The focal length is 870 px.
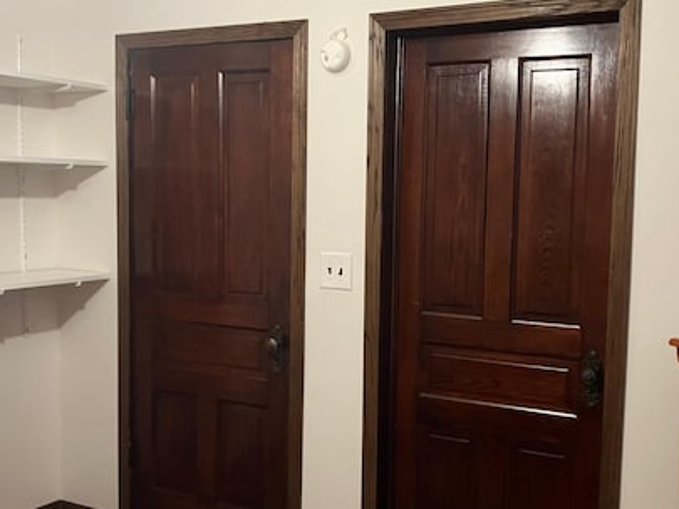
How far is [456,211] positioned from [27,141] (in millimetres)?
1886

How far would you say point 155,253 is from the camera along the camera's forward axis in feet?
12.0

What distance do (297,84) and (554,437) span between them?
5.13 feet

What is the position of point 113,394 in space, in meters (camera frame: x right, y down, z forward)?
(-0.99, 0.61, 3.77)

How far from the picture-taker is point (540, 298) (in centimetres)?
292

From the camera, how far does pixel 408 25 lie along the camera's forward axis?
3.02 meters

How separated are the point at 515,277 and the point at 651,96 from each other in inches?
28.5

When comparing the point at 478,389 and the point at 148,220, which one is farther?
the point at 148,220

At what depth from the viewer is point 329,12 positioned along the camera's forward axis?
10.4ft

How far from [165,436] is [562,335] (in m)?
1.76

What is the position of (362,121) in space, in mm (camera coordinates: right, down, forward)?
(84, -476, 3120)

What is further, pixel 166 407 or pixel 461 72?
pixel 166 407

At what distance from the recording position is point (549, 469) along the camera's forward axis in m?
2.94

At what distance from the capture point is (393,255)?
3.17 m

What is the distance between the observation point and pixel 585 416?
113 inches

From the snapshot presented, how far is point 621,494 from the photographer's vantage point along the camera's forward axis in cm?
274

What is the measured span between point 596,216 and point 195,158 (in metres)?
1.60

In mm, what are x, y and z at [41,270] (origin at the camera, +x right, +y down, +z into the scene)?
(-1284, 69, 3728)

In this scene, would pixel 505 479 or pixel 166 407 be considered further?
pixel 166 407

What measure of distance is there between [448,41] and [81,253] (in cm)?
184

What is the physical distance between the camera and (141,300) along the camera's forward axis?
12.1 feet
